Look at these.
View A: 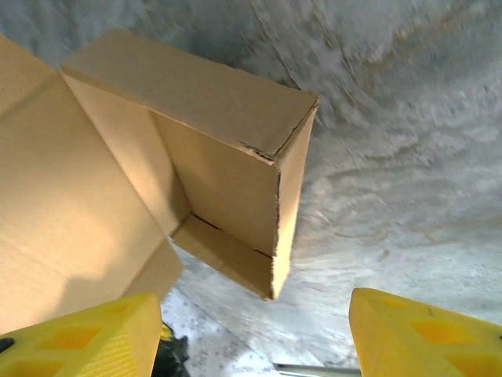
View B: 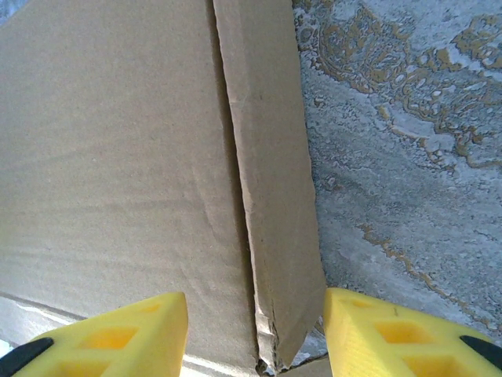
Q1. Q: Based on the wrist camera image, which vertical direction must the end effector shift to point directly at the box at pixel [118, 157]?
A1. up

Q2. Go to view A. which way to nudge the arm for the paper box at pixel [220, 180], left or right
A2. left

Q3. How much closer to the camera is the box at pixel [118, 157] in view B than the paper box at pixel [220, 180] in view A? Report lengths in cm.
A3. 17.5 cm

